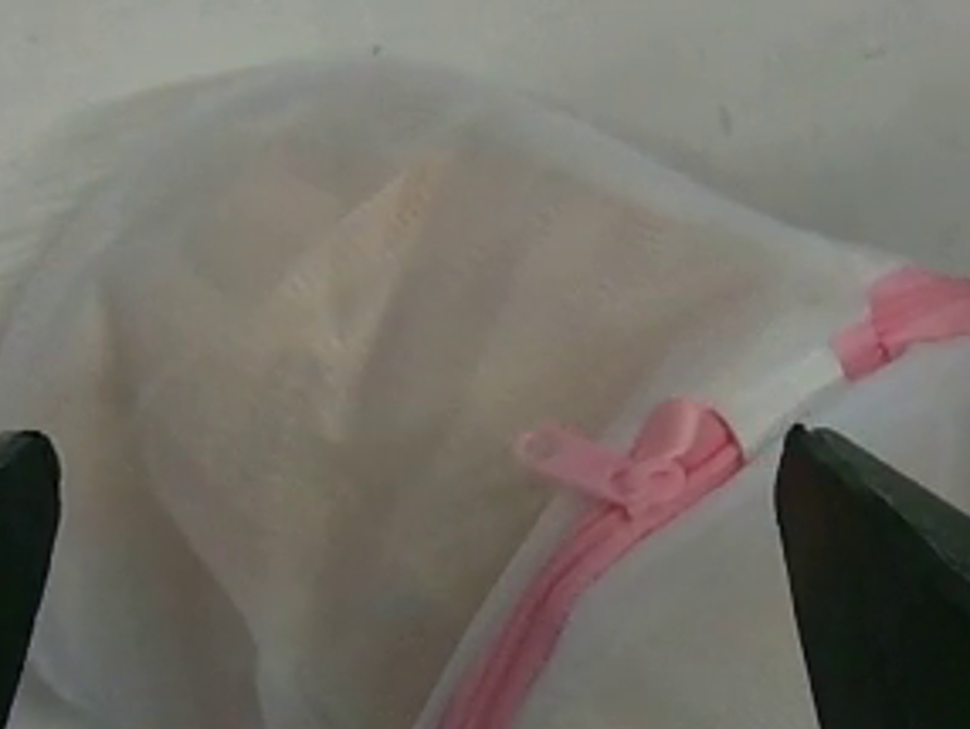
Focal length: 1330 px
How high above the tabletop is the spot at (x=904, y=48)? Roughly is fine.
0 mm
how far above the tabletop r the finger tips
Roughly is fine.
135 mm
